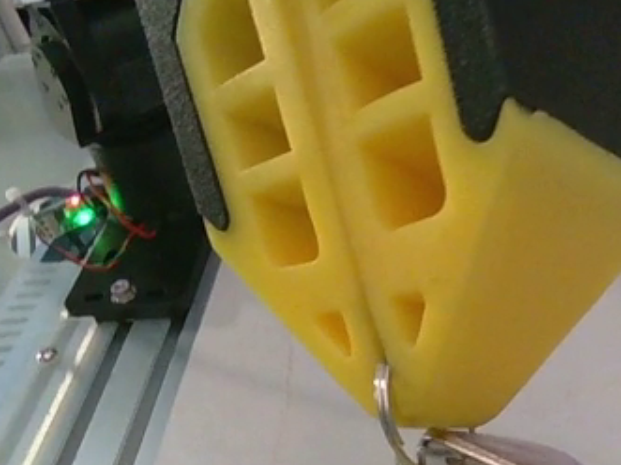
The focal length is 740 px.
(1) Please report the distance between the lens and point (17, 40).
Solution: 771 mm
(2) Of the two, point (106, 375) and point (486, 89), which one is farther back?
Solution: point (106, 375)
(3) What depth does the camera see point (359, 426) at?
Solution: 320 mm
(4) Who is nearer to the camera, point (417, 90) or point (584, 398)?
Solution: point (417, 90)
